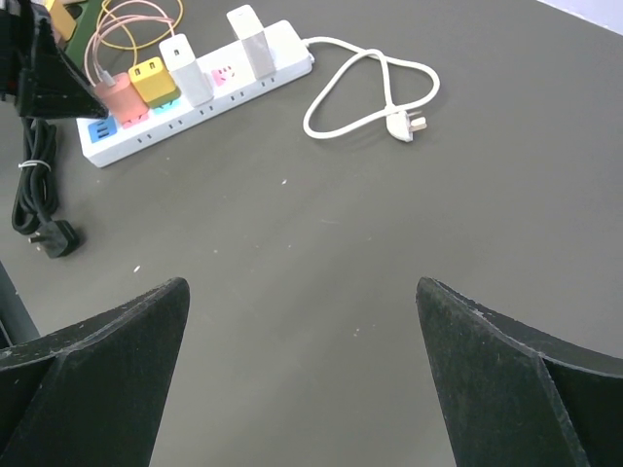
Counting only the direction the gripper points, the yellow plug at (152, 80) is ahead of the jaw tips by 33.3 cm.
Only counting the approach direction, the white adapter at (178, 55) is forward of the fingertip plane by 33.8 cm.
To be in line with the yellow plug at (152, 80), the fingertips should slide 17.6 cm to the left.
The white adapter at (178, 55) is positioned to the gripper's left.
